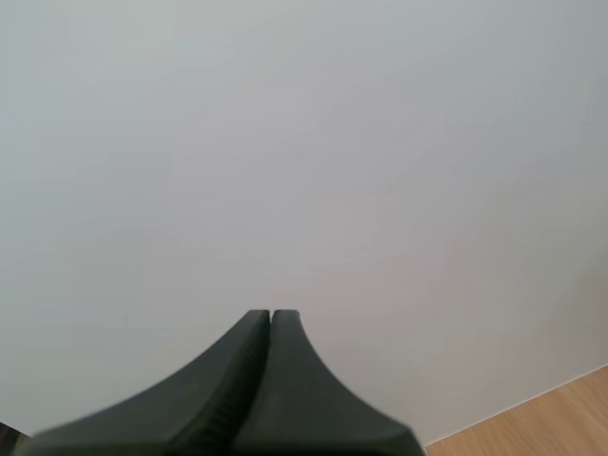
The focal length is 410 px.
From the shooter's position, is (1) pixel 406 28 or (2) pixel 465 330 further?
(2) pixel 465 330

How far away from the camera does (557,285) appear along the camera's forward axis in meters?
0.446

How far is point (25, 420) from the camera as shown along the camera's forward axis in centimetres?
45.2

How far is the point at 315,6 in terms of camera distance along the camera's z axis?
29.5cm

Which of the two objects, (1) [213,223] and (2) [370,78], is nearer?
(2) [370,78]

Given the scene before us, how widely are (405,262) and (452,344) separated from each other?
138 millimetres

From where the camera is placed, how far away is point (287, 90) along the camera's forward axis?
32.0cm

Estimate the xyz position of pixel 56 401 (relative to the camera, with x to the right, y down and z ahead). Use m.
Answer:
(-0.262, 0.185, 0.444)

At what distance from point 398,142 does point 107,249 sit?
27.1 centimetres

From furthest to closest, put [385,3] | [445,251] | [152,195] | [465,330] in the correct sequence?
[465,330] > [445,251] > [152,195] > [385,3]

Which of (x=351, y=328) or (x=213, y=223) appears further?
(x=351, y=328)

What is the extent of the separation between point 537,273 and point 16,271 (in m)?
0.510

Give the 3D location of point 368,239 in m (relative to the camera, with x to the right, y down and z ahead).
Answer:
(0.061, 0.011, 0.393)

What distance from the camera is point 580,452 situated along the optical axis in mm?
492

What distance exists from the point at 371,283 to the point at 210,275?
15.9cm

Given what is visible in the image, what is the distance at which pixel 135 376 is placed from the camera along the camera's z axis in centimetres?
44.0

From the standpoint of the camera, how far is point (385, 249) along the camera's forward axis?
0.400m

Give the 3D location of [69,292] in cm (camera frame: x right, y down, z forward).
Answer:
(-21.5, 5.9, 38.3)

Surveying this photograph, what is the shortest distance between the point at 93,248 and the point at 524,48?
40.0 centimetres

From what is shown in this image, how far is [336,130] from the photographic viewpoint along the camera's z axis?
13.37 inches

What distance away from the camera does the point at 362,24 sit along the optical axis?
0.996 ft

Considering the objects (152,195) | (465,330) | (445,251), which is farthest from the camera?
(465,330)

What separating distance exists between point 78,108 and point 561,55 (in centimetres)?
38.6
